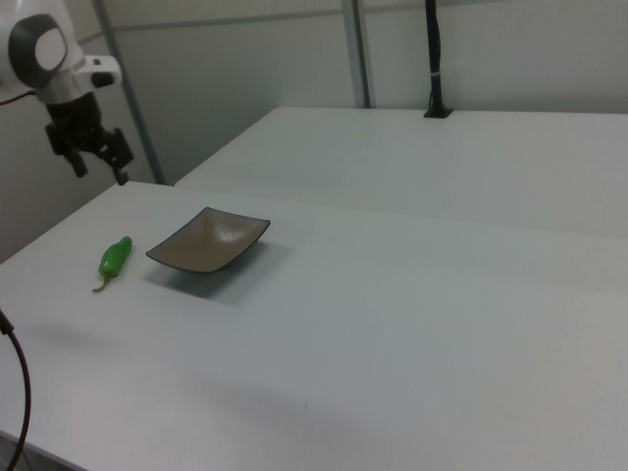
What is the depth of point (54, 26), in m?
0.811
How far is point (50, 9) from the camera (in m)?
0.826
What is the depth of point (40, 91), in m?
0.893
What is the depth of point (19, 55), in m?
0.762
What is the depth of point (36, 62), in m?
0.778
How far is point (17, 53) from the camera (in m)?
0.760
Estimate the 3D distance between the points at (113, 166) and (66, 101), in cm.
12.7
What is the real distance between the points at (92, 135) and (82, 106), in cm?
5.5
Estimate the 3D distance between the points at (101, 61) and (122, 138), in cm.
12.3
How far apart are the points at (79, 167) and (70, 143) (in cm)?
7.0
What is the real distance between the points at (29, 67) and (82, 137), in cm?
21.0
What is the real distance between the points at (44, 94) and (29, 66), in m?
0.125
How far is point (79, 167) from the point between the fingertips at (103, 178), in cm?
4.7
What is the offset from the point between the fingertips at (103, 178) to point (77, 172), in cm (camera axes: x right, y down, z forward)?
-4.7, -1.0, 0.1
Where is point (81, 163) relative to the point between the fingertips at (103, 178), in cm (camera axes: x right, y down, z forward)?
-4.0, -2.7, 0.6
